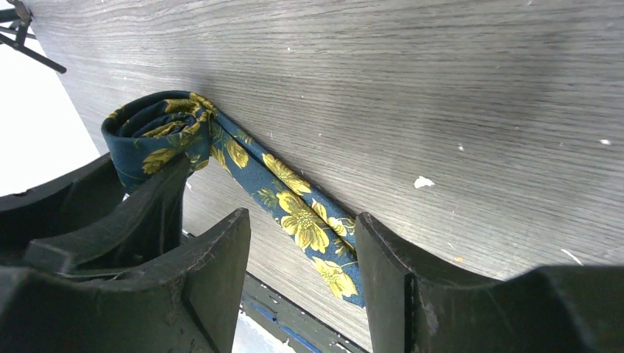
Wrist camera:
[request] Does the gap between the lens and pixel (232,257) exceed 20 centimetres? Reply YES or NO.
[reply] NO
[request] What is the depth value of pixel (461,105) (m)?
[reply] 0.124 metres
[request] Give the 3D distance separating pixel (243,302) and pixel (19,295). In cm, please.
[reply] 42.3 centimetres
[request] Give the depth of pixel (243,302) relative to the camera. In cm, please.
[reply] 42.5 centimetres
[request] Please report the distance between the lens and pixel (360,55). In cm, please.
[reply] 14.2 centimetres
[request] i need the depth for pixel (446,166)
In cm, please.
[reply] 14.2 centimetres
